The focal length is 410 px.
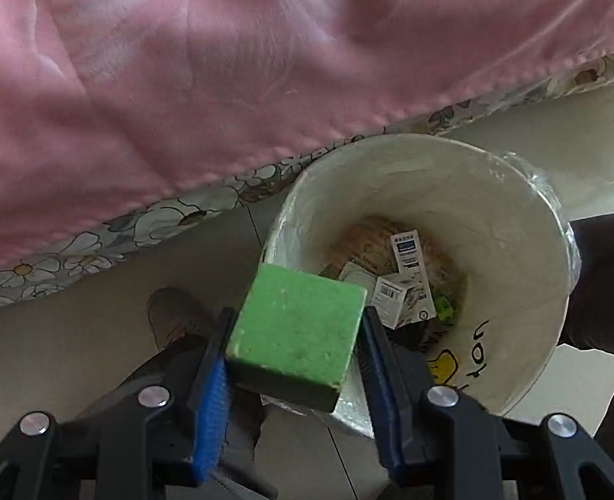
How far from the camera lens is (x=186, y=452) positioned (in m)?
0.069

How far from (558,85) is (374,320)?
32.1 centimetres

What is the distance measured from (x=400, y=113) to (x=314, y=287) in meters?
0.135

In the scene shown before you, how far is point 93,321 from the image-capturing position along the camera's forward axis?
23.13 inches

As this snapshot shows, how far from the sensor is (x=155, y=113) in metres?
0.142

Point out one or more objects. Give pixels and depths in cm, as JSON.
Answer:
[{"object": "bin", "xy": [517, 244], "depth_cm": 32.8}, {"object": "scraps", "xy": [398, 284], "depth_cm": 51.1}, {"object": "green block", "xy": [295, 337], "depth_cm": 9.8}]

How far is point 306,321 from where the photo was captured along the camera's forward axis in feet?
0.329

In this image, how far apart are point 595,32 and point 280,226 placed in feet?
0.837

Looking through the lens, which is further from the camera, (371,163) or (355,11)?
(371,163)

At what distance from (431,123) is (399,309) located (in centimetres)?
24.3

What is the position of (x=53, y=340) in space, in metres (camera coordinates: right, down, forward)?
(-0.433, 0.163, 0.588)

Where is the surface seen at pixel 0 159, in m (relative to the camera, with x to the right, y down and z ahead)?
(-0.122, -0.034, 0.124)

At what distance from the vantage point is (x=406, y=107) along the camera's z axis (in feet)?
0.659

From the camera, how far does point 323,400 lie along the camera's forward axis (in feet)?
0.323

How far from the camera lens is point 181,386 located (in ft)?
0.281

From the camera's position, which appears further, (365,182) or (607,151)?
(607,151)

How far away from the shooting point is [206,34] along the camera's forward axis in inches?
4.77
